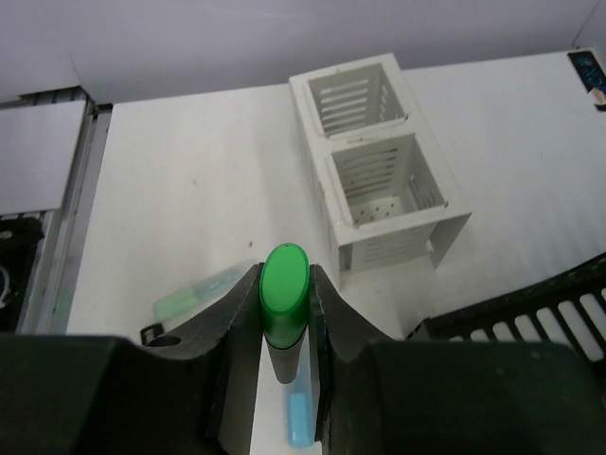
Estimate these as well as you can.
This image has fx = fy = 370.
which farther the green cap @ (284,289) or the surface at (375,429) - the green cap @ (284,289)
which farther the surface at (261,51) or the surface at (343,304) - the surface at (261,51)
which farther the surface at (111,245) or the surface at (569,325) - the surface at (111,245)
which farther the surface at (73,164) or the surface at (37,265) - the surface at (73,164)
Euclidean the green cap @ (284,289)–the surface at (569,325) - 14.5 inches
